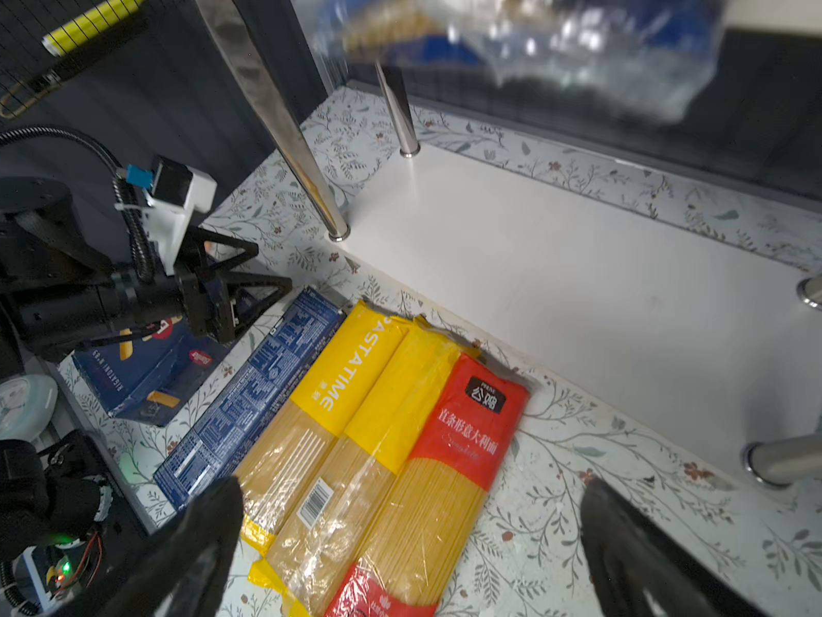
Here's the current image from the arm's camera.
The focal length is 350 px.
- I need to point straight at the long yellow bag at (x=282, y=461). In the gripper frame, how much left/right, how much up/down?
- Move the gripper 14.4cm to the left and 22.3cm down.
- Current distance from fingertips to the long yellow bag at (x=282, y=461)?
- I estimate 33.2cm.
